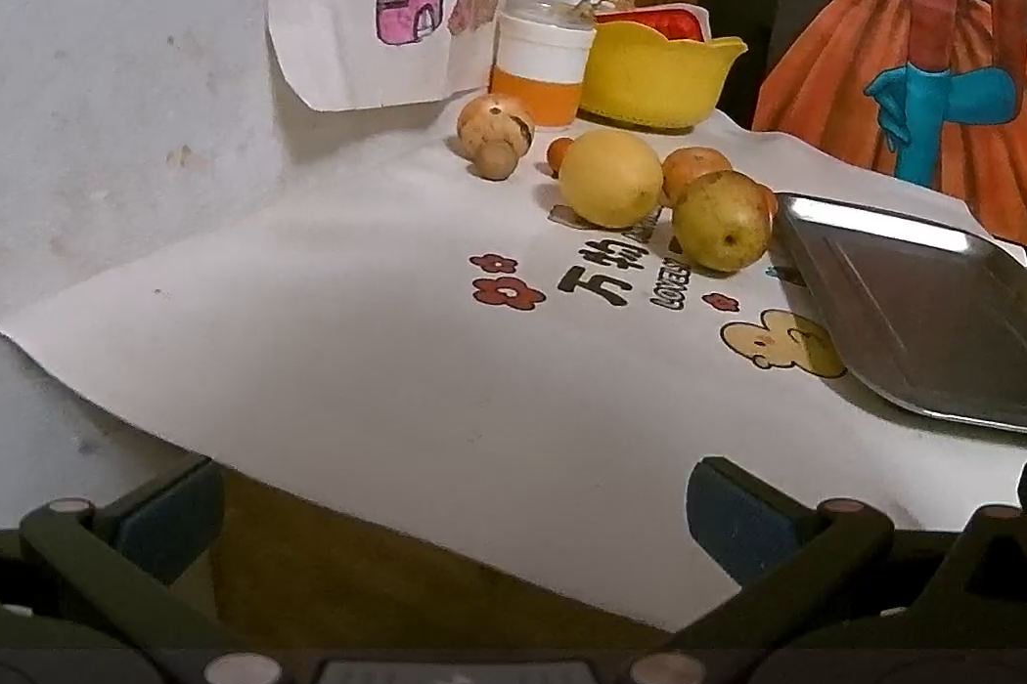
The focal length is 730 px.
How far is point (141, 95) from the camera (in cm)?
26.0
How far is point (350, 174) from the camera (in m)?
0.412
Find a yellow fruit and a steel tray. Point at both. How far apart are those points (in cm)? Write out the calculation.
Yellow fruit: at (608, 176), depth ≈ 37.4 cm
Steel tray: at (929, 312), depth ≈ 34.7 cm
Difference across the image ≈ 20.0 cm
Depth difference = 37.4 - 34.7 = 2.7 cm
Total distance = √(difference across the image² + depth difference²) = √(20.0² + 2.7²) = 20.2 cm
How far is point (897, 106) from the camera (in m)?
0.887
